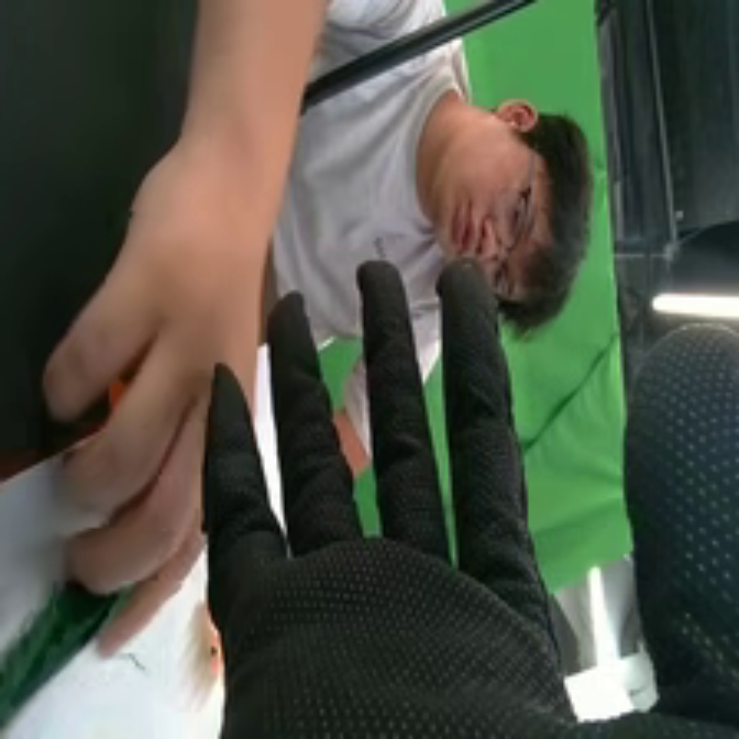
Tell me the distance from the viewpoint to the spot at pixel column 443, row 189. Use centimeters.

58.5 cm

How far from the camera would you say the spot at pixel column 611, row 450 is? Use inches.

57.0 in

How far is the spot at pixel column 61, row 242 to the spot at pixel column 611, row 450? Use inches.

66.2 in

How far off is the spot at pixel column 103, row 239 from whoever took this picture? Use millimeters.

208 mm

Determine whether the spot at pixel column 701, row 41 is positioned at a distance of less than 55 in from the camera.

no

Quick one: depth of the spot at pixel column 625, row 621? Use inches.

113.5 in

